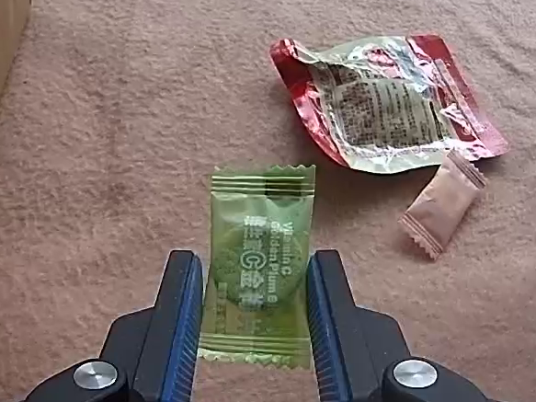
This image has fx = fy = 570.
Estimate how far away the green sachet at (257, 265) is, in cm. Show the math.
True size ≈ 4.4 cm
Opposite edges: (254, 361), (260, 171)
Size in the image = √((260 - 254)² + (361 - 171)²) = 190 px
Distance from the camera = focal length · true size / size in the image = 570 · 4.4 / 190 = 13.2 cm
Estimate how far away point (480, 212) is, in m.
0.227
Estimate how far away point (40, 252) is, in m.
0.183
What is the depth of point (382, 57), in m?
0.256
